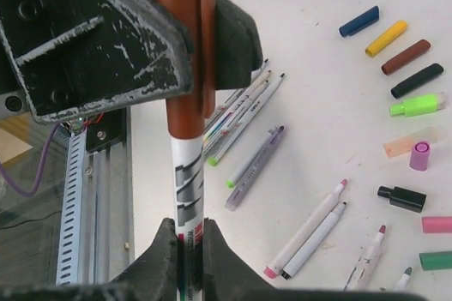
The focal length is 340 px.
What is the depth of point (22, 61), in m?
0.118
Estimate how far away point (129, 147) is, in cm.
46.5
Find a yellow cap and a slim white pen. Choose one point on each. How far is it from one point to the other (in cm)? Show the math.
Yellow cap: at (398, 27), depth: about 33.0 cm
Slim white pen: at (315, 240), depth: about 28.8 cm
Difference in the image plane: about 22.8 cm
Depth difference = 33.0 - 28.8 = 4.2 cm
Straight-line distance = sqrt(difference in the image plane^2 + depth difference^2) = sqrt(22.8^2 + 4.2^2) = 23.2 cm
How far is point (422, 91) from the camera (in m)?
0.303
